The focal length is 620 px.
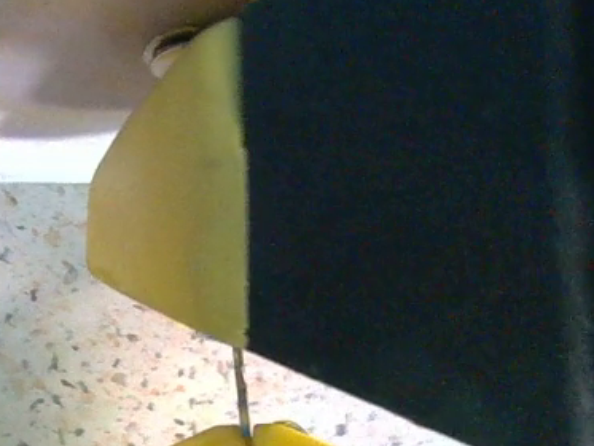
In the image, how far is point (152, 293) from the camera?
82 mm

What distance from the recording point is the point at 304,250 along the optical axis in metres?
0.069

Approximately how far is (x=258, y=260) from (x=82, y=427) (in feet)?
0.227

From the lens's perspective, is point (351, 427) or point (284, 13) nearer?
point (284, 13)

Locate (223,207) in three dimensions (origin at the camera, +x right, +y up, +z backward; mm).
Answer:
(-9, 2, -73)

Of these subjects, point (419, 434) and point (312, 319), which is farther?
point (419, 434)

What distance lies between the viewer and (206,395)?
14.2 cm

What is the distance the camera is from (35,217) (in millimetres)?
128

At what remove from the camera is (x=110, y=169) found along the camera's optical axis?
9.3 centimetres

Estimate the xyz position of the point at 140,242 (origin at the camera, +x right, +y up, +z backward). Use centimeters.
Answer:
(-2.2, -0.3, -8.5)

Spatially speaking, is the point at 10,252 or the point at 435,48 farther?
the point at 10,252

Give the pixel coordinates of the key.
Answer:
(241, 395)

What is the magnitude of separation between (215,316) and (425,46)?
3.7 cm

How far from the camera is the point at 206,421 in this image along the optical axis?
0.458ft

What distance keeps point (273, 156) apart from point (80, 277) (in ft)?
0.255

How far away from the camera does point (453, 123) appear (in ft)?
0.197

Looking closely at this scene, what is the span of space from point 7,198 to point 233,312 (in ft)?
0.251

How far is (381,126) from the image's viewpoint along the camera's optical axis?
0.209ft
